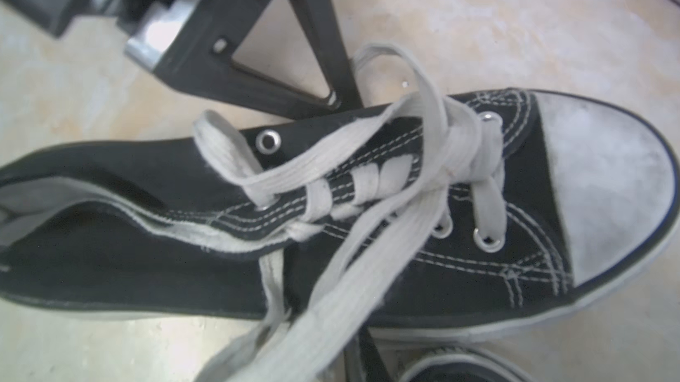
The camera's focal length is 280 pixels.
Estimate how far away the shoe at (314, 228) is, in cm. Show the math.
Actual size: about 23.5 cm
Opposite edges: (62, 309), (647, 122)
Apparent size = sqrt((647 - 62)^2 + (309 - 122)^2) = 614 px
Distance from the camera = focal length * actual size / apparent size = 280 * 23.5 / 614 = 10.7 cm
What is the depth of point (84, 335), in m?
0.111
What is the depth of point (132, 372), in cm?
10.7
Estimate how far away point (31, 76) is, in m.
0.148
